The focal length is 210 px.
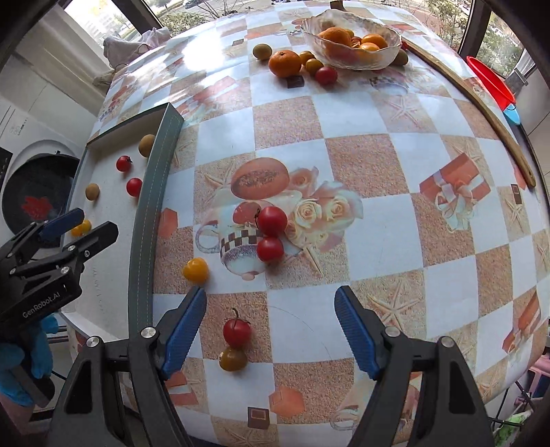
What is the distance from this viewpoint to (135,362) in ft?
0.17

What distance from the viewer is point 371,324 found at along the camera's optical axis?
0.07 meters

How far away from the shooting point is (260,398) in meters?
0.14

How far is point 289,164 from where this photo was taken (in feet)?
0.59

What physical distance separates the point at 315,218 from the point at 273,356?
11.7cm

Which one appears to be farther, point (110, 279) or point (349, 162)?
point (110, 279)

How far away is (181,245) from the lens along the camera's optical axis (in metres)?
0.19

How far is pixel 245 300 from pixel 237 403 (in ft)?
0.33

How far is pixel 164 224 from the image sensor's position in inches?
7.84

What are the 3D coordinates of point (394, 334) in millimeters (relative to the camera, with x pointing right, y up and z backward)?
(50, -39, -66)

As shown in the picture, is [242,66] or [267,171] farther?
[242,66]

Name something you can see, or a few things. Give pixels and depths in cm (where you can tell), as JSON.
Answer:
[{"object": "glass bowl", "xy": [390, 55]}, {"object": "mandarin", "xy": [285, 62], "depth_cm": 17.7}, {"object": "red cherry tomato", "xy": [237, 331], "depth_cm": 14.6}, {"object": "checked tablecloth", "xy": [378, 240], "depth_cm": 15.1}, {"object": "yellow cherry tomato", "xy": [233, 359], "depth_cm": 14.1}]

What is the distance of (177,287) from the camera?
0.18m

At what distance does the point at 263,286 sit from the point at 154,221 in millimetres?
127

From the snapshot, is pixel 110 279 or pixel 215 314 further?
pixel 110 279

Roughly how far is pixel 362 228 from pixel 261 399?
168mm

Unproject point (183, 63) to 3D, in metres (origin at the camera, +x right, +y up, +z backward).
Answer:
(-0.158, 0.314, -0.266)

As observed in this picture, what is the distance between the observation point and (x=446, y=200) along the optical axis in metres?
0.14
